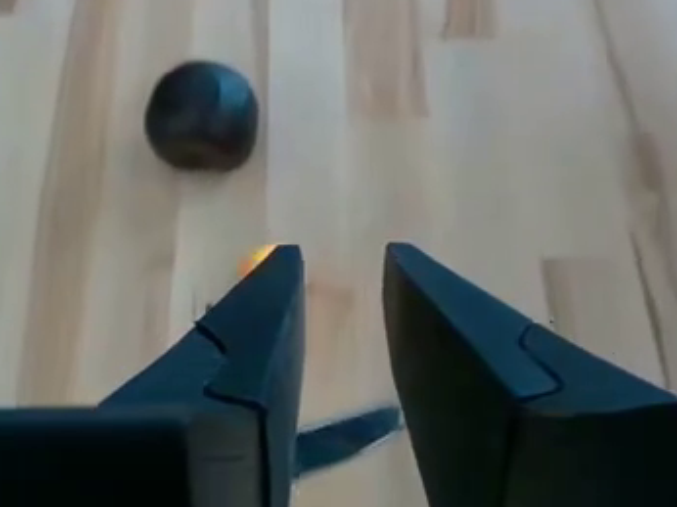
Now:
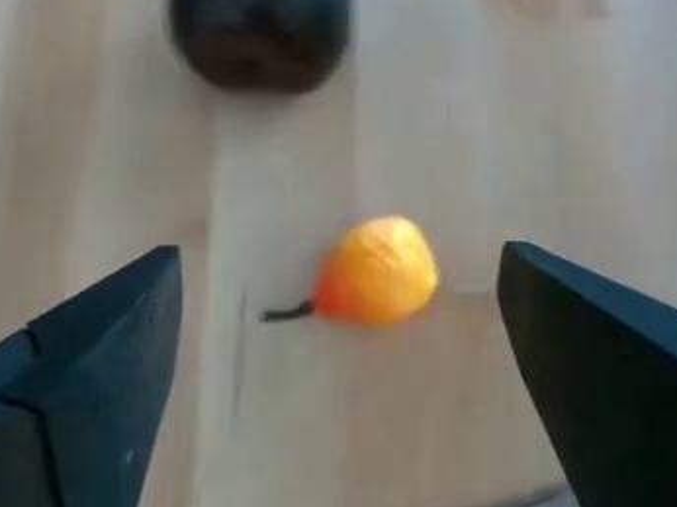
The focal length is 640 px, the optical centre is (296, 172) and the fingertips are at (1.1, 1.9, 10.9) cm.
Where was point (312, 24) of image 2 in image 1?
[230, 134]
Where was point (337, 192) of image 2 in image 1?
[255, 229]
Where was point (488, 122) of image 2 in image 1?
[351, 183]
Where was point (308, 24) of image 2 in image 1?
[228, 134]
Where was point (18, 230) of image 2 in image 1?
[57, 263]
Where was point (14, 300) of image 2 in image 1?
[56, 307]
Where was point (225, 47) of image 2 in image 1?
[181, 148]
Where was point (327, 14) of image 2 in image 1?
[239, 127]
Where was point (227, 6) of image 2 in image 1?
[180, 124]
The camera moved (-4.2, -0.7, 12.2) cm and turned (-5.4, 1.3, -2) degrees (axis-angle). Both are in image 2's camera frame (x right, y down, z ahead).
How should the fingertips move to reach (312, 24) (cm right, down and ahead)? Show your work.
In image 1: (230, 134)
Lens distortion: small
Without the rotation = (230, 134) rotated by (5.4, -1.3, 2) degrees = (217, 70)
Shift in x = 217 - 312 = -95 px
Pixels from centre = 217 - 296 = -79 px
Depth = (focal length * move right - pixels from centre * move ahead) / shift = (640 * (-4.2) - (-79) * 12.2) / (-95) = (-2688 - (-963.8)) / (-95) = -1724.2 / (-95) = 18.1 cm
Right of the camera = (x - centre x) * depth / focal length = (312 - 296) * 18.1 / 640 = 0.5 cm
Down from the camera = (y - centre y) * depth / focal length = (24 - 172) * 18.1 / 640 = -4.2 cm
Offset = (right, down, depth) - fingertips = (0.5, -4.2, 18.1) - (1.1, 1.9, 10.9) = (-0.6, -6.1, 7.2) cm
Between the fingers? no
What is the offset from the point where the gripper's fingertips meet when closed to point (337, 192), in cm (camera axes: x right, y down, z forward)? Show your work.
In image 1: (255, 229)
Lens distortion: small
Without the rotation = (255, 229) rotated by (5.4, -1.3, 2) degrees = (240, 167)
Shift in x = 240 - 337 = -97 px
Pixels from centre = 240 - 296 = -56 px
Depth = (focal length * move right - pixels from centre * move ahead) / shift = (640 * (-4.2) - (-56) * 12.2) / (-97) = (-2688 - (-683.2)) / (-97) = -2004.8 / (-97) = 20.7 cm
Right of the camera = (x - centre x) * depth / focal length = (337 - 296) * 20.7 / 640 = 1.3 cm
Down from the camera = (y - centre y) * depth / focal length = (192 - 172) * 20.7 / 640 = 0.6 cm
Offset = (right, down, depth) - fingertips = (1.3, 0.6, 20.7) - (1.1, 1.9, 10.9) = (0.2, -1.3, 9.8) cm
Between the fingers? no
